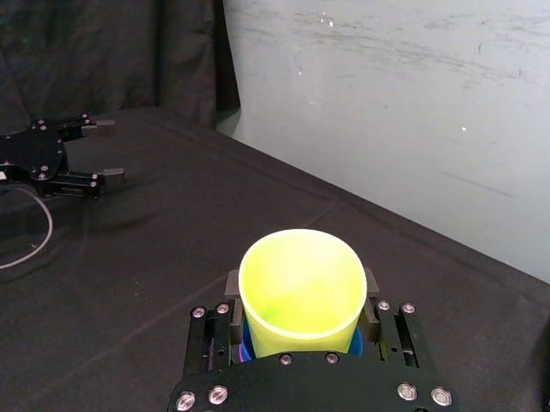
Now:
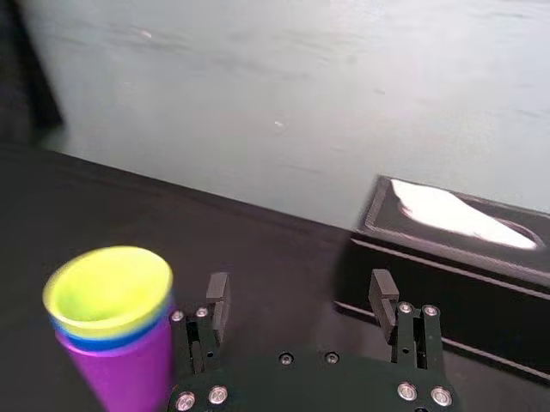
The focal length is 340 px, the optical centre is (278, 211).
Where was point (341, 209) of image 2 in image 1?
[528, 243]
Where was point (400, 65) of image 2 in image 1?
out of view
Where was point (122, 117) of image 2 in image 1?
[290, 106]
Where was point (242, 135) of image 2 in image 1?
[415, 137]
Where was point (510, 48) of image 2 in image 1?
out of view
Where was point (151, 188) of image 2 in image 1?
[315, 188]
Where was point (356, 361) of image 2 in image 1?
on the gripper
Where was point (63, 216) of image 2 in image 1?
[232, 205]
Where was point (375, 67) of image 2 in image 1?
out of view
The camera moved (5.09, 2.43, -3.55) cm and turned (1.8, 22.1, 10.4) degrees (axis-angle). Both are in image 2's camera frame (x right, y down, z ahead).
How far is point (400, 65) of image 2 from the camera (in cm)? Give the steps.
Match in image 1: out of view, so can't triangulate
Depth ≈ 56.5 cm
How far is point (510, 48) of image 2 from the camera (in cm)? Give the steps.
Match in image 1: out of view, so can't triangulate
Depth ≈ 49.5 cm
